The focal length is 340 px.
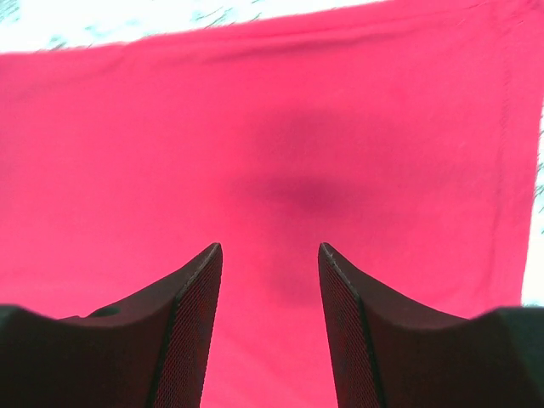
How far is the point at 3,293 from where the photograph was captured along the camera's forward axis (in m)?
0.298

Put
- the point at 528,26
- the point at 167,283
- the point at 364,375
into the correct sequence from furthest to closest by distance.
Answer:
the point at 528,26
the point at 167,283
the point at 364,375

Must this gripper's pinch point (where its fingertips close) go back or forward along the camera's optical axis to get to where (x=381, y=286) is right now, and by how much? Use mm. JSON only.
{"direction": "back", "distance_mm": 53}

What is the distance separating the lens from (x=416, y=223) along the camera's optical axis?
214 mm

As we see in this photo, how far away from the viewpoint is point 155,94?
228 mm

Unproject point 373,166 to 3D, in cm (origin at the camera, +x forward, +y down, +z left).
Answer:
(21.1, -2.6, -6.4)

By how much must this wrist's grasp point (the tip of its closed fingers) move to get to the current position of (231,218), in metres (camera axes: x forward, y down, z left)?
(0.089, -0.011, 0.028)

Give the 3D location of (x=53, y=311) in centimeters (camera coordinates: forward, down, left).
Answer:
(29.1, 9.1, 19.3)

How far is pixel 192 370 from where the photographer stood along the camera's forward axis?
0.095 metres

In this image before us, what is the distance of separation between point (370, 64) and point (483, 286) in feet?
0.521

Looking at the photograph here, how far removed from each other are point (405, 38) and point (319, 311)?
0.185m

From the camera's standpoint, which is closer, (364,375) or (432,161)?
(364,375)

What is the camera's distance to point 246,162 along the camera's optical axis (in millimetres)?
226

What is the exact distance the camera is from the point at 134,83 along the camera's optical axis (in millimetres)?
229

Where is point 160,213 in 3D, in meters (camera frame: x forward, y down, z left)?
(0.248, 0.004, 0.083)

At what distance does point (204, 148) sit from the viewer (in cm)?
23.0

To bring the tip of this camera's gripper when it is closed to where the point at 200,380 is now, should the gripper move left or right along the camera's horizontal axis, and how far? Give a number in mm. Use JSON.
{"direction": "left", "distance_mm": 22}

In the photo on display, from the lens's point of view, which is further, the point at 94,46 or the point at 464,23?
the point at 94,46

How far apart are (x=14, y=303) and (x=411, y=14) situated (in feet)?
1.260

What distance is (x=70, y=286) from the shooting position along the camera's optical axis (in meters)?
0.281

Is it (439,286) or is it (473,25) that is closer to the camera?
(473,25)

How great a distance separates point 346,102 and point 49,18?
0.212 meters

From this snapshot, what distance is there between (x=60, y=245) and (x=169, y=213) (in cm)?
10.5

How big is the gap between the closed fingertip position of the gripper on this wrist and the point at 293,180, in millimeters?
84

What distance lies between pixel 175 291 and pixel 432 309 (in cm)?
6.5

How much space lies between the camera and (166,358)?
0.072m

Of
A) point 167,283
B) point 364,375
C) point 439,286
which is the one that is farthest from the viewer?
point 439,286
